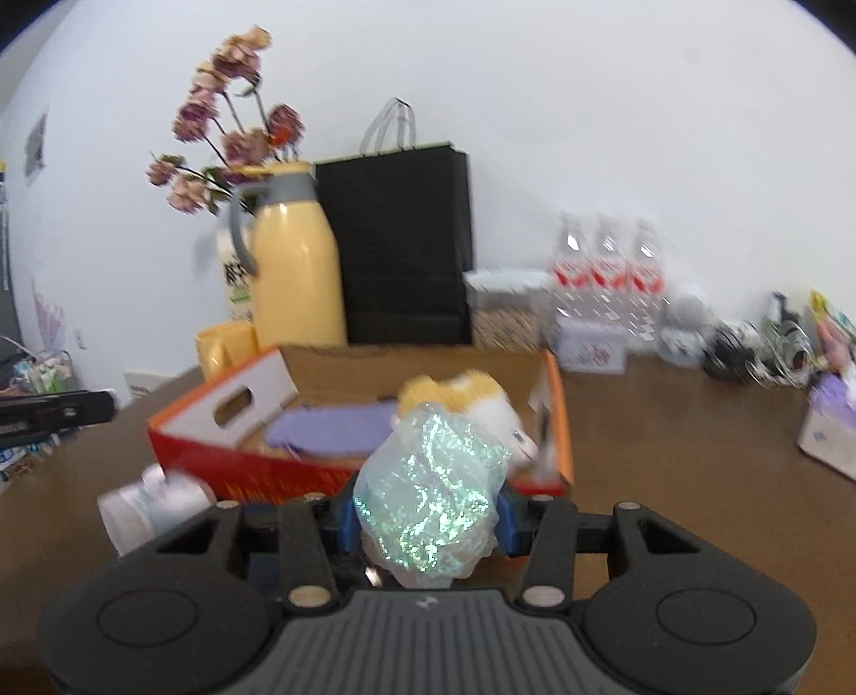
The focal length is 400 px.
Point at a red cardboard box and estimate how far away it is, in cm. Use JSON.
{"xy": [230, 454], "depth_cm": 25.6}
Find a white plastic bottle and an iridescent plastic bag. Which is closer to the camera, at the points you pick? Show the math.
White plastic bottle: at (646, 261), depth: about 53.9 cm
Iridescent plastic bag: at (426, 491), depth: about 11.3 cm
Depths: 11.3 < 53.9
Answer: iridescent plastic bag
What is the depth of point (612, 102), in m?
0.48
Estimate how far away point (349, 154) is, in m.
0.65
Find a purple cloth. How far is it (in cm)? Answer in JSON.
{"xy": [346, 430], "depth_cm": 39.8}
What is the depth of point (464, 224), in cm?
57.8
